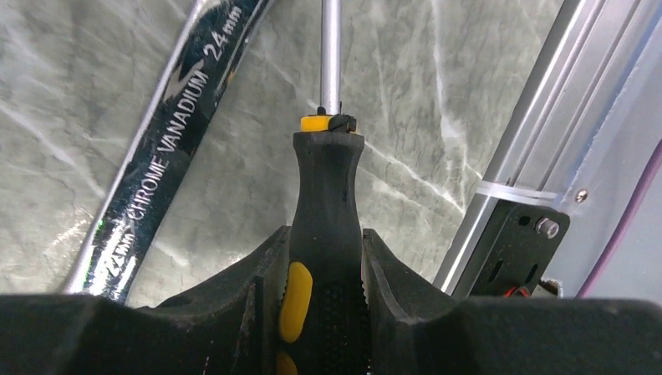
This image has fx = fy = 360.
is the camera less than 41 cm away from the spot at (479, 273)
1. Yes 2. No
=> 1
is the camera less than 6.5 cm away from the spot at (171, 126)
1. No 2. Yes
=> 1
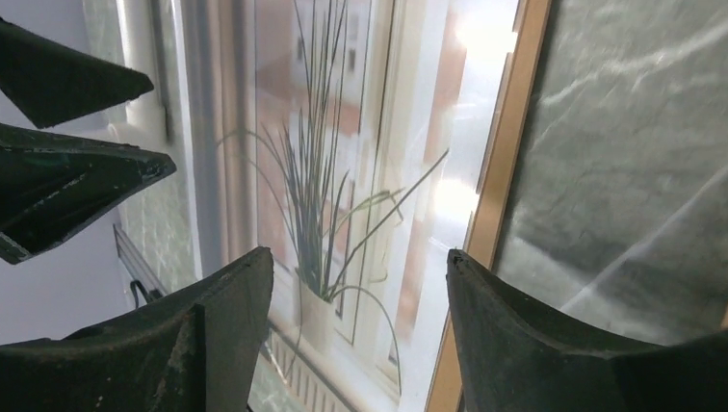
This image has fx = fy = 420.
is the camera less than 43 cm away from the spot at (336, 226)
1. No 2. Yes
=> 2
is the camera less than 8 cm away from the spot at (593, 57)
1. Yes 2. No
=> 2
